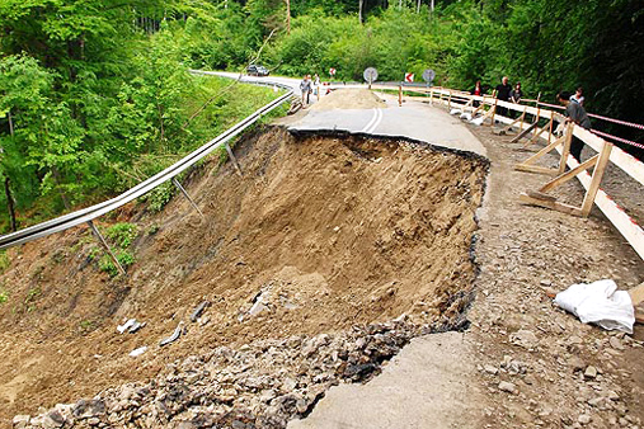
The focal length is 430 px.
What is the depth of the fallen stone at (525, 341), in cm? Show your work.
Opposite edges: (510, 334), (537, 345)
Physical size ≈ 28.4 cm
Apparent size = sqrt((537 - 510)^2 + (345 - 334)^2) = 29 px
Depth = focal length * physical size / apparent size = 430 * 28.4 / 29 = 421.1 cm
